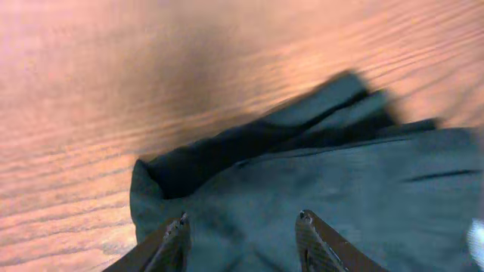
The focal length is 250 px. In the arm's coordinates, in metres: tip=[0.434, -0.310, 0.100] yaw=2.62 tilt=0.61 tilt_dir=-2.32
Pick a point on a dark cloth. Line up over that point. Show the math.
Dark cloth: at (340, 181)
Where the gripper would land: (225, 201)
Error right in the picture ≈ 0.082 m
Error up in the picture ≈ 0.014 m
Picture right, in the arm's axes = (cos(yaw), sin(yaw)) = (cos(2.62), sin(2.62)) = (-0.867, 0.498)
Picture up, in the arm's axes = (-sin(yaw), cos(yaw)) = (-0.498, -0.867)
Move = error right × picture right + error up × picture up = 0.082 × (-0.867, 0.498) + 0.014 × (-0.498, -0.867) = (-0.078, 0.029) m
Target = tip + move = (0.434, -0.310) + (-0.078, 0.029) = (0.356, -0.281) m
Length of the move = √((-0.078)² + 0.029²) = 0.083 m
Lined up before moving (within 0.02 m)? 0.083 ≥ 0.02, so no
